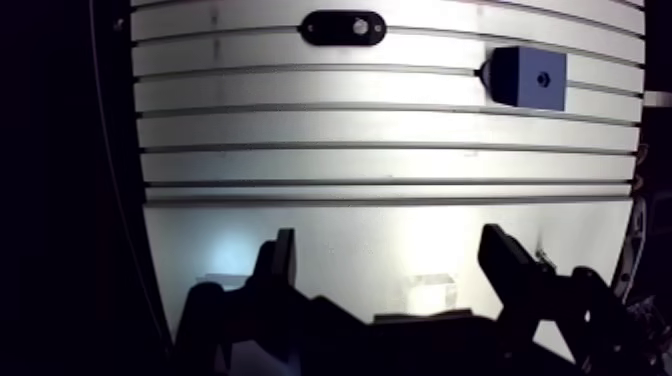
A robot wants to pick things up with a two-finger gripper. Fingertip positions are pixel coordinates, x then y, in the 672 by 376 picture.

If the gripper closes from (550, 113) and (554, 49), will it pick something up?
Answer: Yes

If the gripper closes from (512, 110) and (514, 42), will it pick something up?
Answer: Yes

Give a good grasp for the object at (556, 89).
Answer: [[522, 112], [526, 43]]

